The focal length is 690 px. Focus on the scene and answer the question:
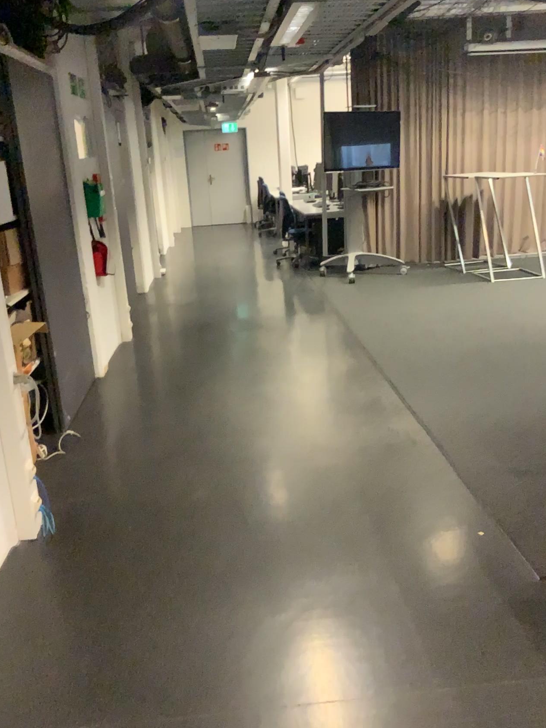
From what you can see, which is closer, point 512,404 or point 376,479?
point 376,479

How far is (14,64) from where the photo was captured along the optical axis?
12.1ft

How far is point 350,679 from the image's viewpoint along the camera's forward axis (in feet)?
6.73

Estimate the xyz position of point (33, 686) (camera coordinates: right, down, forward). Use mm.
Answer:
(-723, 972, 2098)

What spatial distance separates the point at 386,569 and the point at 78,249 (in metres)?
3.24

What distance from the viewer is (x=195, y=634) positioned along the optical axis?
2281 millimetres

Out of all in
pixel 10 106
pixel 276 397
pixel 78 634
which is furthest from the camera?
pixel 276 397

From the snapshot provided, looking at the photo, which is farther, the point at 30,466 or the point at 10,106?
the point at 10,106

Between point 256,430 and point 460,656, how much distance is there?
6.41ft

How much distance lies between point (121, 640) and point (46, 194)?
8.60ft

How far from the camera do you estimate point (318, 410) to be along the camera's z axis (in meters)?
4.11

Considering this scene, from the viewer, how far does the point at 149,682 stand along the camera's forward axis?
2.08m

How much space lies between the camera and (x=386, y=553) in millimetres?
2662

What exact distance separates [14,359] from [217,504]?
111 centimetres

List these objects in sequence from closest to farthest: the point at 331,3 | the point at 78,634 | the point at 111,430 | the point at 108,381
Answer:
the point at 78,634 → the point at 331,3 → the point at 111,430 → the point at 108,381

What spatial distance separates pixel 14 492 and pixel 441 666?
1.73 metres

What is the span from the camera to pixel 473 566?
8.35 feet

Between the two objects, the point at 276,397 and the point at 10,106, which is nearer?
the point at 10,106

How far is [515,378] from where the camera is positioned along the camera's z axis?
447cm

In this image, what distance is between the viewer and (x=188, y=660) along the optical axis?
2166 millimetres

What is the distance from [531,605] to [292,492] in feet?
3.86

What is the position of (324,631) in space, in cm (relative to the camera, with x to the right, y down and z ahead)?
(17, 87, 226)

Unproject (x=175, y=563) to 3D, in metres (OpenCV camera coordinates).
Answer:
(-0.37, 0.77, 2.68)
